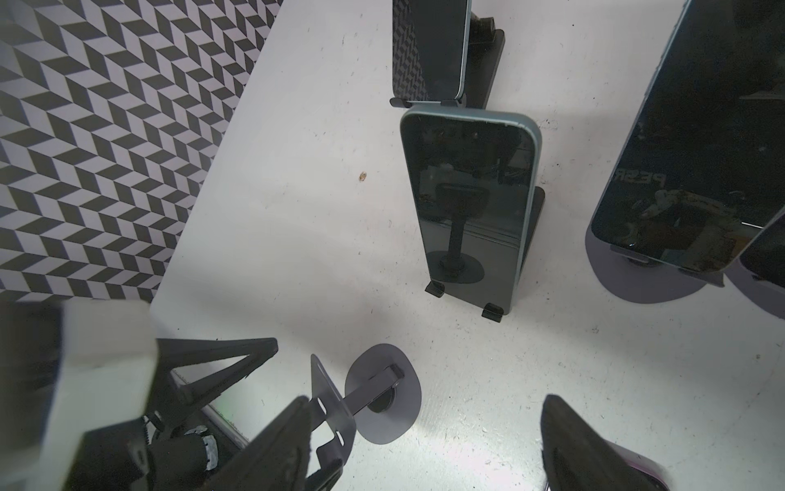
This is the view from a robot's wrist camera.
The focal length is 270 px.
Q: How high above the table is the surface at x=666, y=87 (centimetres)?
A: 12.2 cm
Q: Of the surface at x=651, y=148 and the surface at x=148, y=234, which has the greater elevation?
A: The surface at x=651, y=148
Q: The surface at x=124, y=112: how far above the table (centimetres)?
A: 11.2 cm
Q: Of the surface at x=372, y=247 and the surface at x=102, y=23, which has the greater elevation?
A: The surface at x=102, y=23
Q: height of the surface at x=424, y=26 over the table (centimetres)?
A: 9.3 cm
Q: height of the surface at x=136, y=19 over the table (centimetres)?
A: 13.5 cm
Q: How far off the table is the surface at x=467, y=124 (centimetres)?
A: 15.3 cm
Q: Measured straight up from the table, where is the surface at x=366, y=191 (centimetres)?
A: 0.0 cm
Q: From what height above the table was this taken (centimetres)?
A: 26.0 cm
